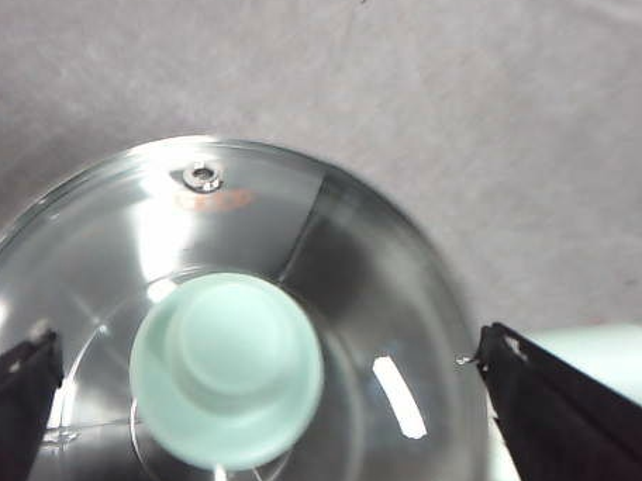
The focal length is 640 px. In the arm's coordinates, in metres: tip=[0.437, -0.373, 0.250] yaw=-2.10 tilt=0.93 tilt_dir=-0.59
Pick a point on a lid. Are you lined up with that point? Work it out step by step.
Lid: pixel (182, 231)
Going straight down, the gripper lands at: (268, 386)
Error right in the picture ~ -0.028 m
Error up in the picture ~ 0.071 m
Picture right, in the arm's axes = (cos(yaw), sin(yaw)) = (cos(-2.10), sin(-2.10)) = (-0.505, -0.863)
Picture up, in the arm's axes = (-sin(yaw), cos(yaw)) = (0.863, -0.505)
Move = error right * picture right + error up * picture up = -0.028 * (-0.505, -0.863) + 0.071 * (0.863, -0.505) = (0.075, -0.012) m
New position = tip + move = (0.437, -0.373) + (0.075, -0.012) = (0.512, -0.385) m
Distance to move = sqrt(0.075**2 + (-0.012)**2) = 0.076 m
Lined up (within 0.02 m)? 0.076 >= 0.02, so no
